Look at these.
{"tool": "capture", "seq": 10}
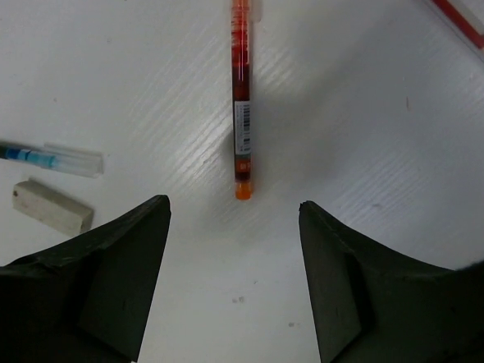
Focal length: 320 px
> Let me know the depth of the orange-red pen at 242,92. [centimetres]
17.1
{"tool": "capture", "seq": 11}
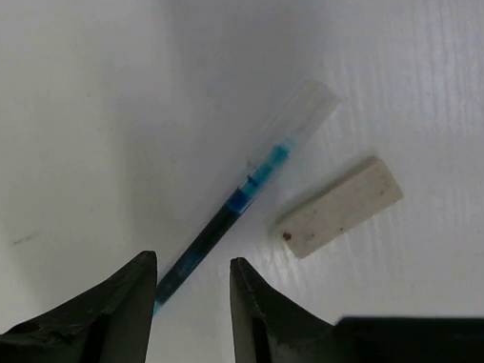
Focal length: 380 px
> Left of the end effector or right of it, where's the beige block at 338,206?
right
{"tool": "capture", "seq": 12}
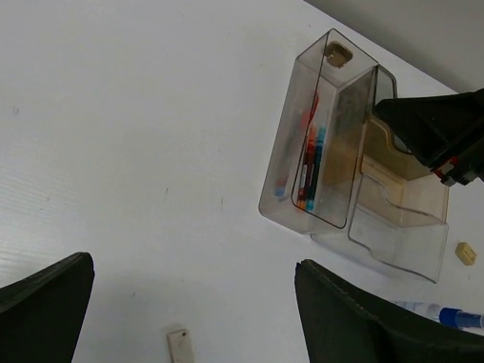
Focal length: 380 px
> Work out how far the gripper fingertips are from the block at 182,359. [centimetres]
23.4
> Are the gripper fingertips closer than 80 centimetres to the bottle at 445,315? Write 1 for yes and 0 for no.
1
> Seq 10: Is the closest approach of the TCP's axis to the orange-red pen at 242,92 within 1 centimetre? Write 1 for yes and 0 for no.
0
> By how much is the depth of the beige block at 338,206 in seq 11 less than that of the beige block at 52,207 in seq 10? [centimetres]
5.3
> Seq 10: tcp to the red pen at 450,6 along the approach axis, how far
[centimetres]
7.1
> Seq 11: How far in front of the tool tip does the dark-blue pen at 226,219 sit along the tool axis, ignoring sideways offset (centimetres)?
3.4
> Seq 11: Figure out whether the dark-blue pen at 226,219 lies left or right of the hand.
right
